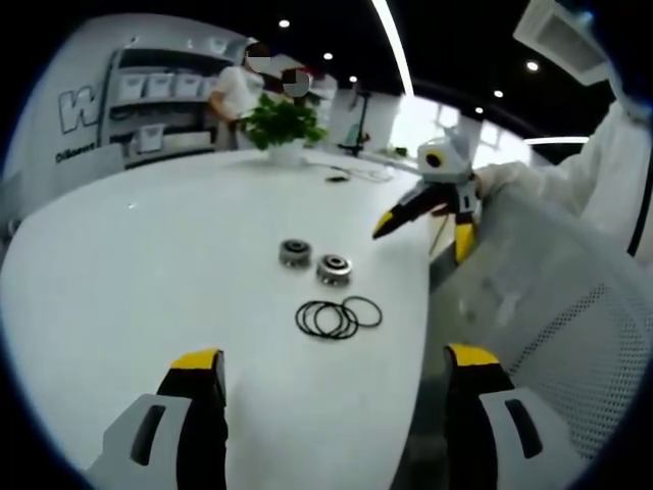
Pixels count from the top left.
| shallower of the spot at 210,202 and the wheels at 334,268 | wheels at 334,268 |
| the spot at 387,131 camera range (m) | 4.19 |
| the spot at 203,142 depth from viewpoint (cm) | 202 |
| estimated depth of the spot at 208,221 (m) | 0.33 |
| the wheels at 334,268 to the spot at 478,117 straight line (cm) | 541 |
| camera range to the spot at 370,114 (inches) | 165 |
